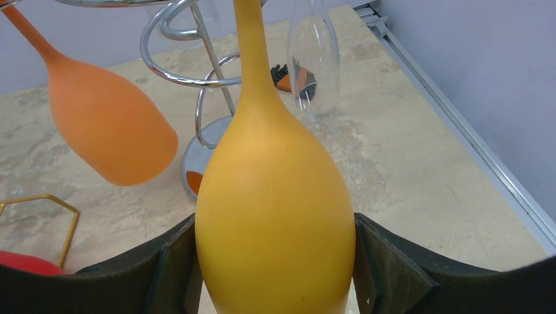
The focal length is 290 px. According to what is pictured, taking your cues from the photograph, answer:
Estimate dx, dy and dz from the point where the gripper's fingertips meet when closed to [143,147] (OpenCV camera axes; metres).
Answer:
(-0.120, -0.038, 0.101)

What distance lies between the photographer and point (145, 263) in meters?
0.077

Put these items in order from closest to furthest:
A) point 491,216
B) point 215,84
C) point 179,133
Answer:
point 215,84, point 491,216, point 179,133

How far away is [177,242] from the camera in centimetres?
9.7

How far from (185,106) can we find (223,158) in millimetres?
373

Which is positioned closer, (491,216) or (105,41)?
(491,216)

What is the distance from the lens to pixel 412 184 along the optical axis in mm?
317

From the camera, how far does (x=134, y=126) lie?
23.6 centimetres

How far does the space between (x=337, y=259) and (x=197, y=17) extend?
18.5 centimetres

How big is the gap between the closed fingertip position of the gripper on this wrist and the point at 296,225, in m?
0.060

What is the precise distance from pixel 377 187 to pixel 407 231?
5.7 cm

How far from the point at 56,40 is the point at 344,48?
0.481 meters

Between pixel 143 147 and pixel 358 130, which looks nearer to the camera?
pixel 143 147

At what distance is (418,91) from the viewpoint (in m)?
0.393

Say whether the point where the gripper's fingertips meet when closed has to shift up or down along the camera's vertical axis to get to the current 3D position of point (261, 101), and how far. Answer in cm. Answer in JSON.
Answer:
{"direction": "up", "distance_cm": 4.6}

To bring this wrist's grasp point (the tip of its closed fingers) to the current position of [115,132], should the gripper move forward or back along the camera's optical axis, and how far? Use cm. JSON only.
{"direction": "forward", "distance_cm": 7.8}

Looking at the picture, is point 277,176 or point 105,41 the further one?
point 105,41

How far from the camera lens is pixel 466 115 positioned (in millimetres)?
398

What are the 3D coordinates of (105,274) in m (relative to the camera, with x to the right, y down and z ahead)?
(-0.039, 0.025, 0.062)

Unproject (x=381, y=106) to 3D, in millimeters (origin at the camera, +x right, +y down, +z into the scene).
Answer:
(134, -75, 387)

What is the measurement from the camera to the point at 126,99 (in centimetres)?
22.9

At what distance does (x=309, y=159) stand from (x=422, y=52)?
0.460 meters

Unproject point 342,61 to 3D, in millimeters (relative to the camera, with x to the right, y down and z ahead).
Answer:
(94, -158, 450)

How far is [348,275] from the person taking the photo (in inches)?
4.16

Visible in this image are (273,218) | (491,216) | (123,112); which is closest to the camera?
(273,218)

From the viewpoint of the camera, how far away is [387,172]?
12.96 inches

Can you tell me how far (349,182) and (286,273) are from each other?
9.84 inches
